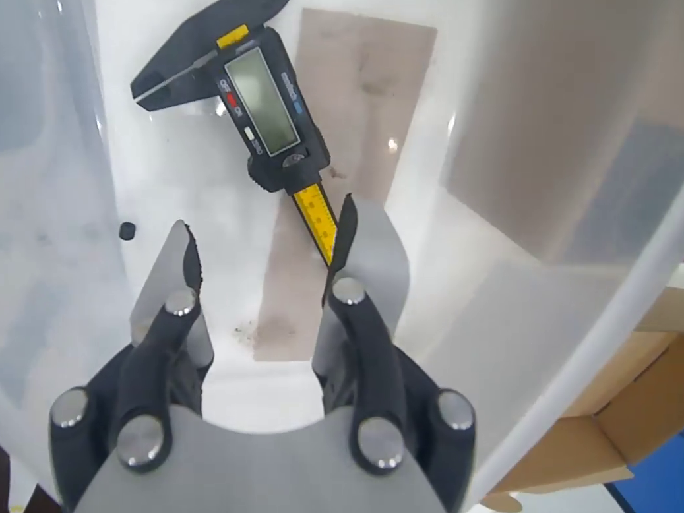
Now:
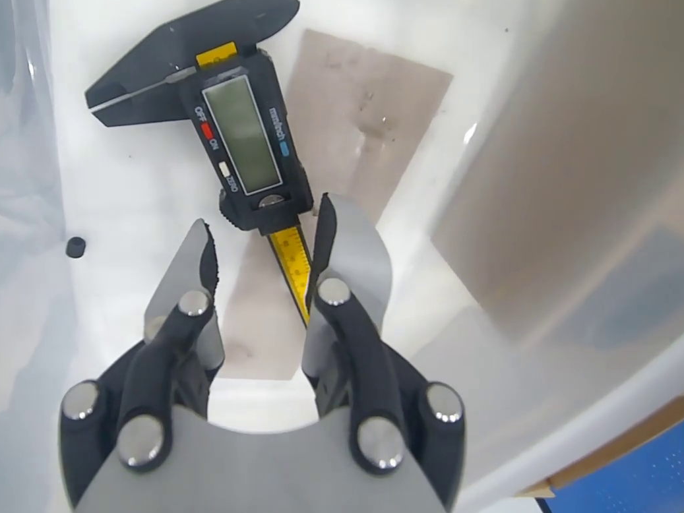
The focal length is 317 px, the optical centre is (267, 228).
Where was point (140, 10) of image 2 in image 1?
[168, 12]
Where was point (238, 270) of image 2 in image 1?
[272, 235]
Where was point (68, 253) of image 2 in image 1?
[121, 237]
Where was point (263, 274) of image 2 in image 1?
[295, 239]
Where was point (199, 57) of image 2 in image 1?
[219, 40]
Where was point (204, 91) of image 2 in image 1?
[226, 65]
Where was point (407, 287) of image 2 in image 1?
[434, 243]
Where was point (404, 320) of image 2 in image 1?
[437, 279]
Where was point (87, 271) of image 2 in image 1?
[137, 253]
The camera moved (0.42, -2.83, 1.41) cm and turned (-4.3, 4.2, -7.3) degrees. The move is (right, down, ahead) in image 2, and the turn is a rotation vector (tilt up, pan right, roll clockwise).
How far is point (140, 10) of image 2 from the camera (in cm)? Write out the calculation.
Match in image 1: (168, 12)
Lens distortion: too large to triangulate
Depth ≈ 9.2 cm
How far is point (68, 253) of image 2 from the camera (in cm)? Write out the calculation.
Match in image 1: (121, 237)
Lens distortion: small
With the camera's turn undone = (121, 237) rotated by (4.3, -4.2, 7.3) degrees = (93, 192)
Disparity in y = 192 − 253 = -61 px
Pixels from centre = 192 − 228 = -36 px
Depth = (focal length × move down − pixels from centre × move ahead) / disparity = (317 × (-2.83) − (-36) × 1.41) / (-61) = (-897.11 − (-50.76)) / (-61) = -846.35 / (-61) = 13.9 cm
